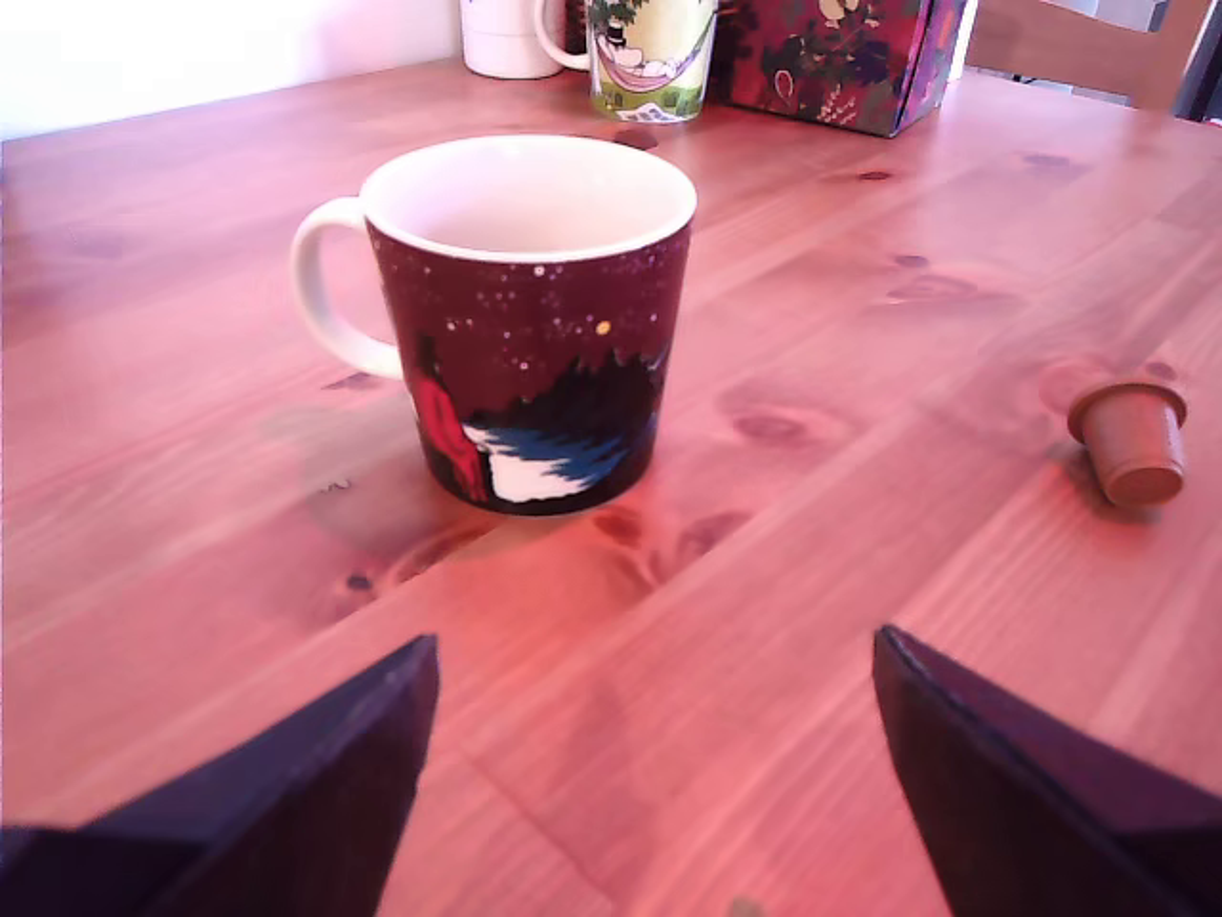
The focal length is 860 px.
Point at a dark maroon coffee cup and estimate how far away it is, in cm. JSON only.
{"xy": [533, 316], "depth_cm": 18.9}
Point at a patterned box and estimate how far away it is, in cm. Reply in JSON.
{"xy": [839, 56], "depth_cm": 49.8}
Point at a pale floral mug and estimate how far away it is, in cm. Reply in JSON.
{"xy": [650, 56], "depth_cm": 48.9}
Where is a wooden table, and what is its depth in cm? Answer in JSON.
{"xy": [191, 480], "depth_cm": 24.4}
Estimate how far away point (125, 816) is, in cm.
7.9
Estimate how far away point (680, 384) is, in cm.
29.2
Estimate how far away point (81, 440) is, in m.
0.257
